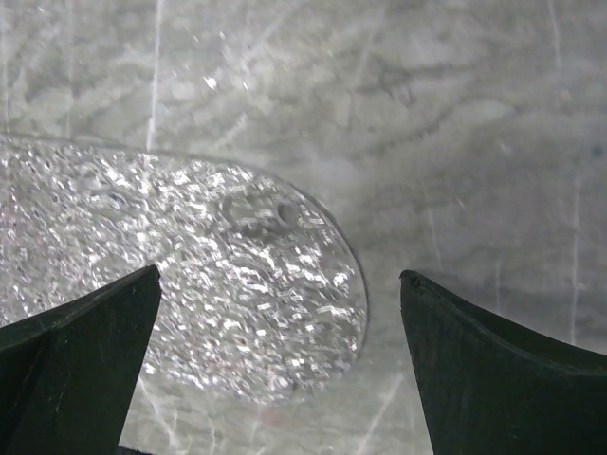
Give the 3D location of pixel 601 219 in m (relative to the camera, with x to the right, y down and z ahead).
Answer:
(0.091, -0.002, 0.126)

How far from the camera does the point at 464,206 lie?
0.450 feet

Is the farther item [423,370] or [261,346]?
[261,346]

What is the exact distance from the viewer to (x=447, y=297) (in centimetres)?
11.3

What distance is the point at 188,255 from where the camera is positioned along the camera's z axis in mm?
180

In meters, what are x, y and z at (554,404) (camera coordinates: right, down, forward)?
(0.037, 0.026, 0.061)

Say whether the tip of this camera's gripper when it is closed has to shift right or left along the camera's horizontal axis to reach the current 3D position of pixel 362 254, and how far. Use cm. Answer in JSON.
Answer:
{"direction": "right", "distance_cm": 3.2}

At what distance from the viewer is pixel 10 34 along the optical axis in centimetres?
16.6

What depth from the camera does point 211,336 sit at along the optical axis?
0.640 feet

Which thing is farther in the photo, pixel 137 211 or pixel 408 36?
pixel 137 211

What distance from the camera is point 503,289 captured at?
144 mm

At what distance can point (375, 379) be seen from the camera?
0.574 ft

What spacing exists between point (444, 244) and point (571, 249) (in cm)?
3.8

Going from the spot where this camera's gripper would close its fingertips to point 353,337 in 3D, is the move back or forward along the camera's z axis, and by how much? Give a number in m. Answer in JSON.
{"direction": "forward", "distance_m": 0.021}

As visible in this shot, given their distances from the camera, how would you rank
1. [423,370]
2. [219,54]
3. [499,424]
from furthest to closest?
[219,54], [423,370], [499,424]

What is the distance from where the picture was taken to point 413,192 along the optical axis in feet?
0.461

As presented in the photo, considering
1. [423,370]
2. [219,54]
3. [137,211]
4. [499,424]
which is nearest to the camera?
[499,424]

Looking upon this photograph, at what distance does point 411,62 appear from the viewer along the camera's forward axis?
0.126m

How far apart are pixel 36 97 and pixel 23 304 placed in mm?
126

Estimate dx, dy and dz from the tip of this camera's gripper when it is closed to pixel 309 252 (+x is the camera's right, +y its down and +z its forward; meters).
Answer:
(0.012, -0.008, 0.012)

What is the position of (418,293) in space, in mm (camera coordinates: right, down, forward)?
(35, 20, 125)

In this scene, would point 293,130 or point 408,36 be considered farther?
point 293,130

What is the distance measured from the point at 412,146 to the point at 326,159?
2.9 cm

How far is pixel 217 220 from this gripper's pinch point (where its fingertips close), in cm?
3.9

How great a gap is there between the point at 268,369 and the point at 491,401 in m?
0.127

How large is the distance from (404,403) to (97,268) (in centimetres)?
15.7
